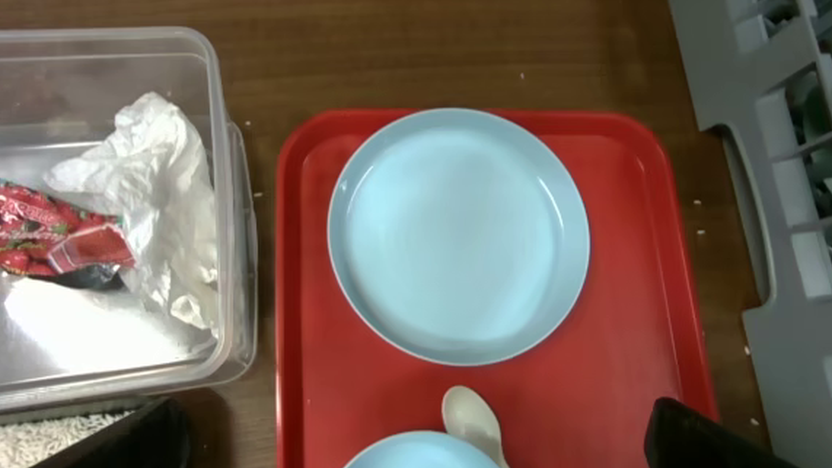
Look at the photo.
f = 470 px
Along the direction of approach, how far does the light blue round plate at (456, 232) lie ahead of the tips, in centimetres? Just the number.
25
Should the hand be moved left or right to match up with the light blue round plate at (456, 232)?
right
